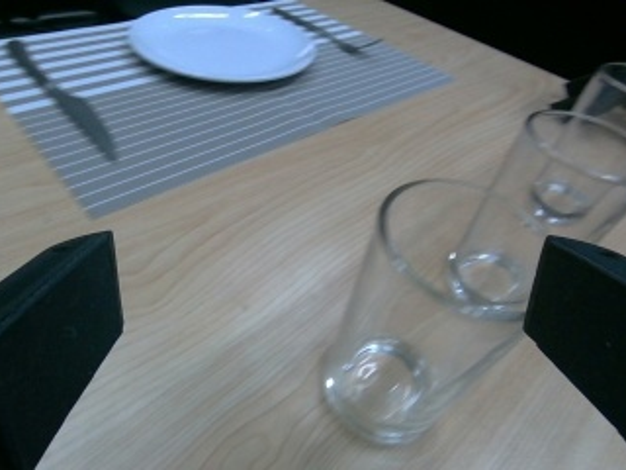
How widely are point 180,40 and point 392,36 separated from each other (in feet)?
0.970

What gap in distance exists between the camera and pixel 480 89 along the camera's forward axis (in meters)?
0.514

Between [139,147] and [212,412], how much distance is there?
220mm

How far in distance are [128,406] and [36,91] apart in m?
0.314

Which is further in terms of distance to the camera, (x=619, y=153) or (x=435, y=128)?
(x=435, y=128)

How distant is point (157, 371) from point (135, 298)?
1.85 inches

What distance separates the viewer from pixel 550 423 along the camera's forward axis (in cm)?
22.4

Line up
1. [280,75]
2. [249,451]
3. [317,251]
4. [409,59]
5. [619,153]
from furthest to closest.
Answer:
[409,59], [280,75], [317,251], [619,153], [249,451]

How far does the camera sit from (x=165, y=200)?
291 mm

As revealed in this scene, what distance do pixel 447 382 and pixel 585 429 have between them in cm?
12.7

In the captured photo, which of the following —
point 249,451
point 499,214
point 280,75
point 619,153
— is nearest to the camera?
point 499,214

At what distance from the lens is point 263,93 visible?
42.3cm

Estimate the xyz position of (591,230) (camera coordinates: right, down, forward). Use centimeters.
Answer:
(13.1, -0.2, 20.8)

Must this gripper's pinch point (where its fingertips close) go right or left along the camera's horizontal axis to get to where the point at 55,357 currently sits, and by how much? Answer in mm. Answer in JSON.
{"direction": "left", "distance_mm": 42}

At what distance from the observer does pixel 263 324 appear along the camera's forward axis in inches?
9.25

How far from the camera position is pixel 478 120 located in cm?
45.6

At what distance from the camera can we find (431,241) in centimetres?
18.3

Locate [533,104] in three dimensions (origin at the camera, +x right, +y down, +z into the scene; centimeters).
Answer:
(25.3, -15.0, 50.6)

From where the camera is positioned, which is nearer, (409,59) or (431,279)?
(431,279)

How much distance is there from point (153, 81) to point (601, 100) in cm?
36.8

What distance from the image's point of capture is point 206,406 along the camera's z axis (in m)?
0.197

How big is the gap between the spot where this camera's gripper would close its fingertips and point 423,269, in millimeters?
91

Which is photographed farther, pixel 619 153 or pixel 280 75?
pixel 280 75

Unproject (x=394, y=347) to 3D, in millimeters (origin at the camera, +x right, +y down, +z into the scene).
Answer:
(28, 39, 149)

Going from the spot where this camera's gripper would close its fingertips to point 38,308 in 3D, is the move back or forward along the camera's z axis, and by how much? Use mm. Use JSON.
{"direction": "back", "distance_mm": 54}

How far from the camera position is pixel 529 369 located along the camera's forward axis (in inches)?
9.65

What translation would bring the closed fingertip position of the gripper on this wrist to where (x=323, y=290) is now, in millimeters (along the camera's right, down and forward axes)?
(4, 26, 145)
